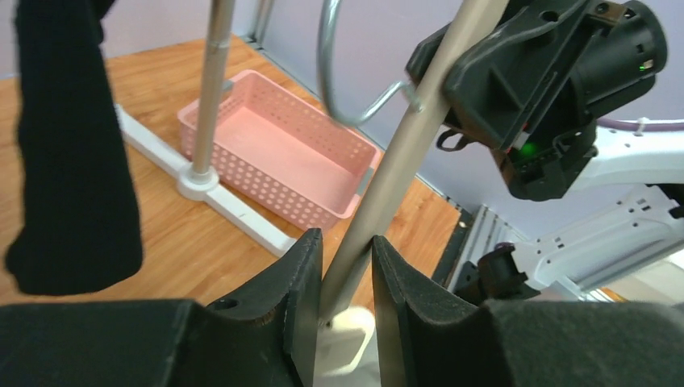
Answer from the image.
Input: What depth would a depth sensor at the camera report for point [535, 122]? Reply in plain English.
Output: Close to 200 millimetres.
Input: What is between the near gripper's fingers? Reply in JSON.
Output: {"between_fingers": "pale beige pole"}
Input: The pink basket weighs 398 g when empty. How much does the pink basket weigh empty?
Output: 398 g
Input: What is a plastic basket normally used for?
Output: It is normally used for storing or carrying household items.
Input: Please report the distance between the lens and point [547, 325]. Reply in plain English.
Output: 33 millimetres, roughly.
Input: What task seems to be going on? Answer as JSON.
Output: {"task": "robot arms handling a pale rod-framed stand"}
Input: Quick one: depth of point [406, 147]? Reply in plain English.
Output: 139 millimetres or so.
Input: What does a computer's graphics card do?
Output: It processes and renders images for display on a screen.
